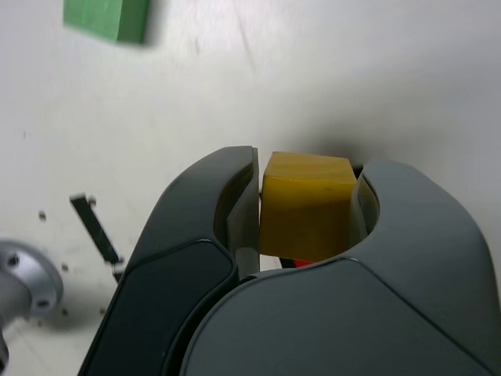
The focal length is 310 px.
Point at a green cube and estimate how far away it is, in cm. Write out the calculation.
Pixel: (117, 19)
Opposite edges: (64, 21), (145, 21)
Span in the image = 145 - 64 = 81 px
Real span ~ 5.4 cm
Depth = focal length * real span / span in the image = 310 * 5.4 / 81 = 20.7 cm
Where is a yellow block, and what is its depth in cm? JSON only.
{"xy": [291, 236], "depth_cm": 11.7}
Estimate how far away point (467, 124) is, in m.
0.226
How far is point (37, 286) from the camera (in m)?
0.340
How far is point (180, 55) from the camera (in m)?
0.235
